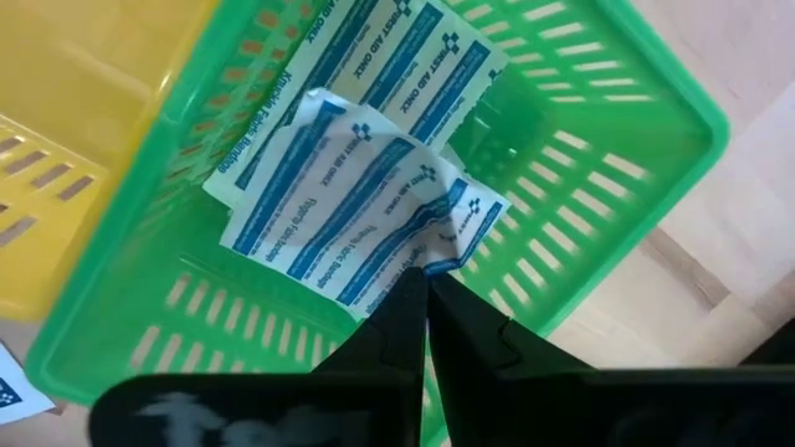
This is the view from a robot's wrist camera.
Moving the green basket at (x=591, y=135) away from the photo's centre by pushing: which side is the pusher on, right or left?
left
To centre the green basket at (x=591, y=135) in the frame, would a left or right pan of the camera help?
right
